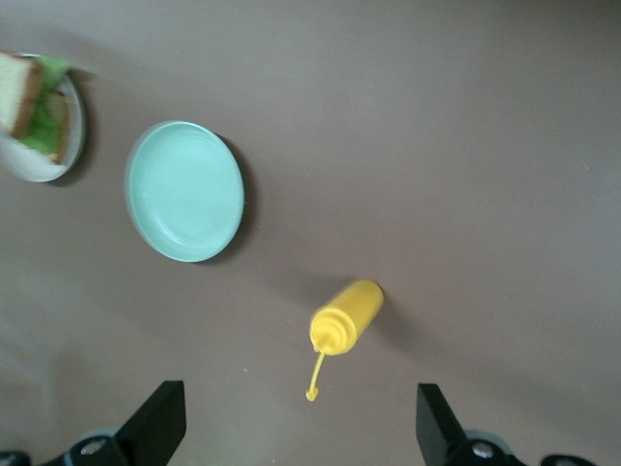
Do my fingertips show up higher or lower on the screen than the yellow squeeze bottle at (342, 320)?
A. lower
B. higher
A
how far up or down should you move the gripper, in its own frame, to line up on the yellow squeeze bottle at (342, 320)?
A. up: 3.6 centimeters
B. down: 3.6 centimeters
B
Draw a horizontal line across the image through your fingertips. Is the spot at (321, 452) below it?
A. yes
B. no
A
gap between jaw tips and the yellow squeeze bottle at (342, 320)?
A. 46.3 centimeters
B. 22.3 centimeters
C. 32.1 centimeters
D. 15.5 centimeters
B
